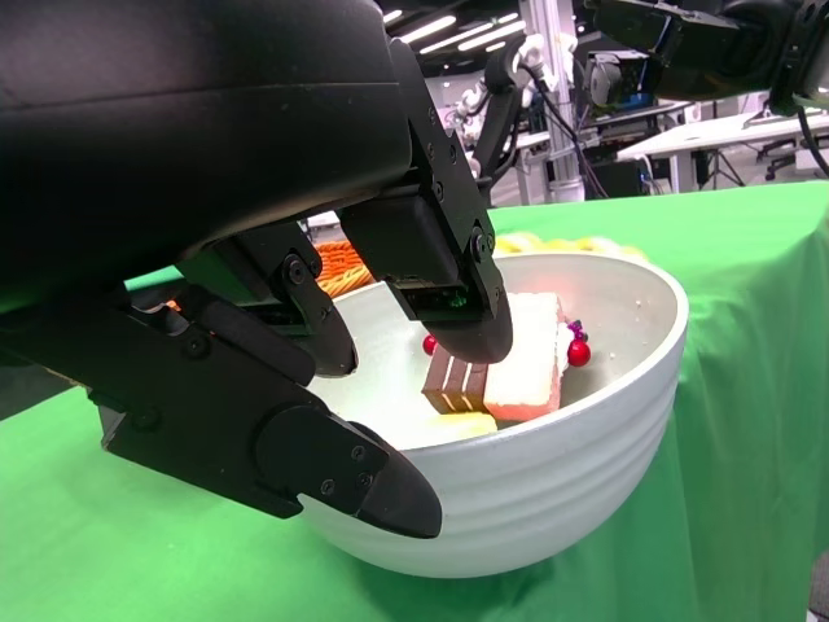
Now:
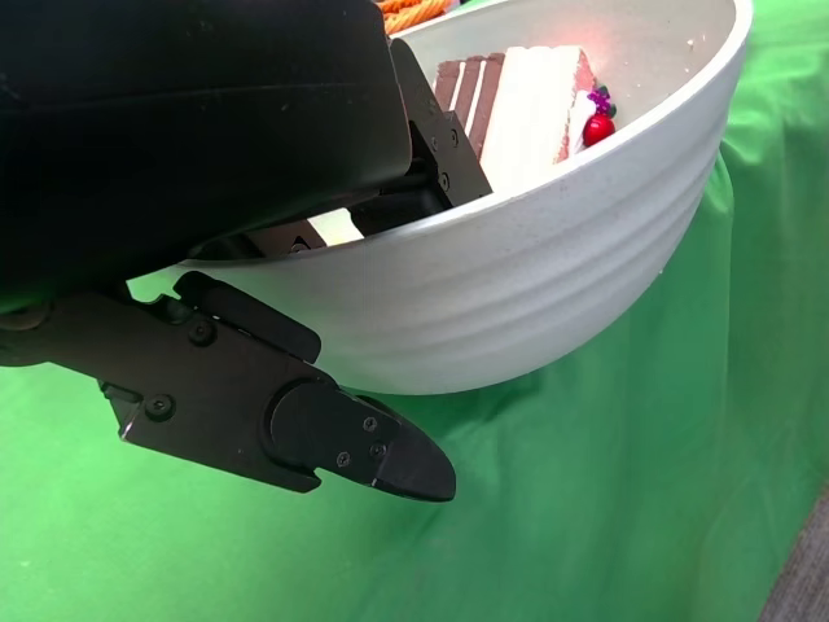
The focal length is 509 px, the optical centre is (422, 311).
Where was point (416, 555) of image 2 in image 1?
out of view
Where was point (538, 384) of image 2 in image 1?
[551, 570]
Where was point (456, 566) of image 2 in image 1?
out of view
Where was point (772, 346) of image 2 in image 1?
[723, 540]
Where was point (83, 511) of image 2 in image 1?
out of view
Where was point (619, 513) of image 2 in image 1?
out of view
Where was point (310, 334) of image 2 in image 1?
on the gripper
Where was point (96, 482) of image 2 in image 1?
out of view
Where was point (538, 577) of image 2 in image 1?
out of view
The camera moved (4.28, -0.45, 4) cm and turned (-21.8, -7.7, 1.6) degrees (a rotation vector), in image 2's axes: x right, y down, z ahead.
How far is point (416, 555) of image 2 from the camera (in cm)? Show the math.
Match in image 1: out of view, so can't triangulate
Depth: about 15.8 cm
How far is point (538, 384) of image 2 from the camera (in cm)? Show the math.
Match in image 1: (551, 570)
Lens distortion: small
Without the rotation = (551, 570) rotated by (21.8, 7.7, -1.6) degrees = (613, 358)
Shift in x = 613 - 538 = 75 px
Pixels from centre = 613 - 422 = 191 px
Depth = (focal length * move right - pixels from centre * move ahead) / shift = (509 * 4.28 - 191 * 4) / 75 = (2178.52 - 764) / 75 = 1414.52 / 75 = 18.9 cm
